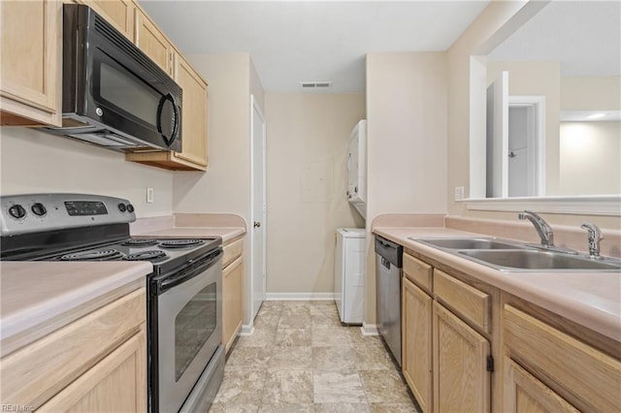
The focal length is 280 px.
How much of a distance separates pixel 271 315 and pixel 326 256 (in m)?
0.94

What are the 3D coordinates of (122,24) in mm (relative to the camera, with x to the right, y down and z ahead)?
(-919, -890, 1376)

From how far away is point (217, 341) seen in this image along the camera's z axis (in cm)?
174

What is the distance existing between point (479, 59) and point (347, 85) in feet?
4.57

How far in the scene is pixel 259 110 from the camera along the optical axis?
9.75 ft

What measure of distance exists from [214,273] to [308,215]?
73.3 inches

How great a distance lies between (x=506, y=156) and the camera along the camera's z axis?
2.06 metres

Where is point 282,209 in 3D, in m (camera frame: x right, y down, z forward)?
(-0.34, 0.04, 3.41)

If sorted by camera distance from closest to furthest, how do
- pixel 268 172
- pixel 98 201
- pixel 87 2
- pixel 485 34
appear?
pixel 87 2 → pixel 98 201 → pixel 485 34 → pixel 268 172

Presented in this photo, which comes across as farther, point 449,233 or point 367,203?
point 367,203

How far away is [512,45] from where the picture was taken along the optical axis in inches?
90.7

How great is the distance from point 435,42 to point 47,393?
9.70 feet

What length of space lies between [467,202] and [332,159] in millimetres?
1655

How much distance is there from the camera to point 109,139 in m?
1.44

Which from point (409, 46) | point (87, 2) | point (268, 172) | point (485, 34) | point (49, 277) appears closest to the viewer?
point (49, 277)

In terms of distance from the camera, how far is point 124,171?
1.84 meters

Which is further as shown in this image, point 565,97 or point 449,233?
point 565,97

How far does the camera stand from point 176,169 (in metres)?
2.41

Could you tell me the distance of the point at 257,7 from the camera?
1.93 m

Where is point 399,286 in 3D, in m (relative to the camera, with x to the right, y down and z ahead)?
(0.57, 0.52, 1.82)

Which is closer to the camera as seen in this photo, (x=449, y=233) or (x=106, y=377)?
(x=106, y=377)

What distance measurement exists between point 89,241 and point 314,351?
5.49 ft

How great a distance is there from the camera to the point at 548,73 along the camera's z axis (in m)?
2.50
